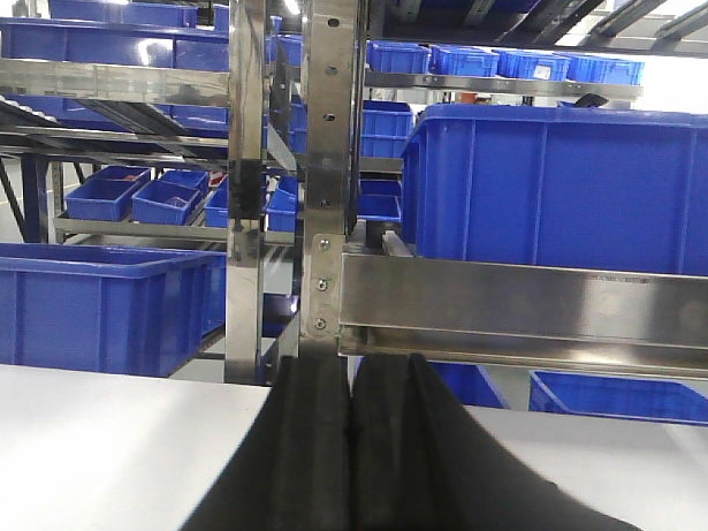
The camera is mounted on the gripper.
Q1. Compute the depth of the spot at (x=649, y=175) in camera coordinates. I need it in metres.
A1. 0.528 metres

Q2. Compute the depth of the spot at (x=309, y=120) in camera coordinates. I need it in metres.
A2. 0.623 metres

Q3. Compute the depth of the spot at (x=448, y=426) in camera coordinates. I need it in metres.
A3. 0.085 metres

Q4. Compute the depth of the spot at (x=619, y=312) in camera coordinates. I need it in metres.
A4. 0.534 metres

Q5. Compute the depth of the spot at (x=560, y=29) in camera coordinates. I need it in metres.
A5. 1.263 metres

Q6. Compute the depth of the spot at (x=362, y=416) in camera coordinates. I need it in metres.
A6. 0.093 metres

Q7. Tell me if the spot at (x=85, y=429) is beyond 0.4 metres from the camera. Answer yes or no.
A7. yes

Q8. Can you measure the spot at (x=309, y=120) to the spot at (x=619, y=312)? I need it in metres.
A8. 0.371 metres

